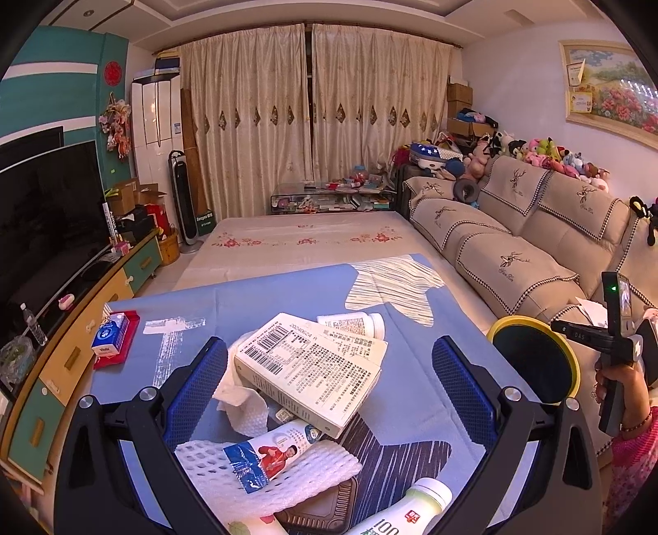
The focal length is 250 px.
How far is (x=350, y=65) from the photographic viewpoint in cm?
201.1

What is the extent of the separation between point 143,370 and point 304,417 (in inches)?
9.87

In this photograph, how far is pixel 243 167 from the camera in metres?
2.443

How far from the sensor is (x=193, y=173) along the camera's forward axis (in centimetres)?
222.9

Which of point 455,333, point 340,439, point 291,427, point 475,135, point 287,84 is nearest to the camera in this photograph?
point 291,427

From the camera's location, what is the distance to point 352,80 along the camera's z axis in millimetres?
2116

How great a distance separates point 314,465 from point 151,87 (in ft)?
9.041

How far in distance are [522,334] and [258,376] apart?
0.526 metres

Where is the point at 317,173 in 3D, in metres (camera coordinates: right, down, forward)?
(-0.098, -1.102, 2.703)

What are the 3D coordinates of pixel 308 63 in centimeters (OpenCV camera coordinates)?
(-18.6, -217.2, 198.3)

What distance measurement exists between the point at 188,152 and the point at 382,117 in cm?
206.6

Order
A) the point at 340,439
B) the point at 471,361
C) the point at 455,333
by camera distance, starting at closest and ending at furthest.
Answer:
the point at 340,439
the point at 471,361
the point at 455,333

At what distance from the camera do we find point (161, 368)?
0.900ft

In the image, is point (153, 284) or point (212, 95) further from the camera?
point (212, 95)

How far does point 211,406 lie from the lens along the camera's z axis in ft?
0.783

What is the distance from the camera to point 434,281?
0.444 m

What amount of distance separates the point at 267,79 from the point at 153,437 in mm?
2887

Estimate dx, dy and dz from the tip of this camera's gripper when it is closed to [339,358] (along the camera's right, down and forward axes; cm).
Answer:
(1.2, 4.3, 8.6)

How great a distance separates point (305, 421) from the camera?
0.188 m

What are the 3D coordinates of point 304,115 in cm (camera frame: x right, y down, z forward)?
(-23.1, -165.6, 231.1)

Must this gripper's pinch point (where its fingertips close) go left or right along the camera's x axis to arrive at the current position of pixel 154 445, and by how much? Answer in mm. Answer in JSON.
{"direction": "left", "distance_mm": 42}

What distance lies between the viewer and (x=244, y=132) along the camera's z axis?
2.264m

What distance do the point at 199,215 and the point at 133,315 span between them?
2.332 m

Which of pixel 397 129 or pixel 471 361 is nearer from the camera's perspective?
pixel 471 361

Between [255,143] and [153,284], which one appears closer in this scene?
[153,284]

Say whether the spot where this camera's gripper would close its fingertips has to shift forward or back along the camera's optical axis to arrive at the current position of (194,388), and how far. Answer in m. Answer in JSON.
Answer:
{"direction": "back", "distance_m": 0.057}

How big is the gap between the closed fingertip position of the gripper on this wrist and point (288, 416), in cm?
11.9
